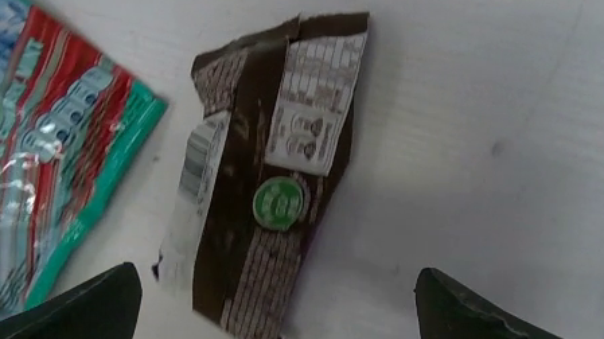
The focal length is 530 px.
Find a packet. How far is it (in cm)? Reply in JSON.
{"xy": [267, 154], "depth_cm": 15.5}
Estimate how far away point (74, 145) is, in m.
0.194
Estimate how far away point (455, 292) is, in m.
0.122
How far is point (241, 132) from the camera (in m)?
0.152
